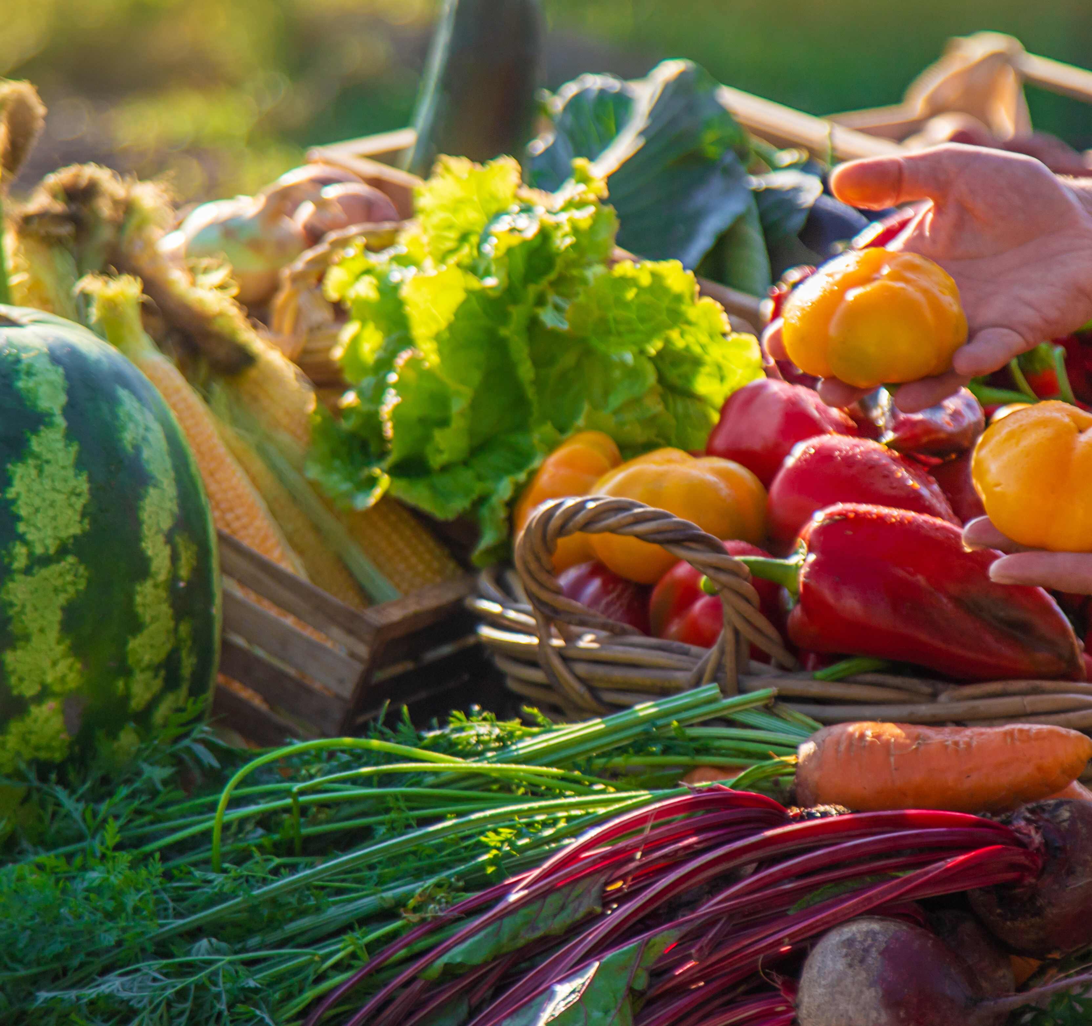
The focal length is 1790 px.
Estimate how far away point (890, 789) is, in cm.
78.2
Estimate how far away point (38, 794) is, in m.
0.875
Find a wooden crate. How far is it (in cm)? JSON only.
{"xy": [346, 671], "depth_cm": 100.5}
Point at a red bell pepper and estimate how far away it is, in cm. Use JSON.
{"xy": [917, 598], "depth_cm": 83.3}
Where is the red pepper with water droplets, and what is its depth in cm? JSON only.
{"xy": [848, 483], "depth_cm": 89.6}
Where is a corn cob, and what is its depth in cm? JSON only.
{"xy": [195, 428], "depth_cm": 105.2}
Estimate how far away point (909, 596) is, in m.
0.833
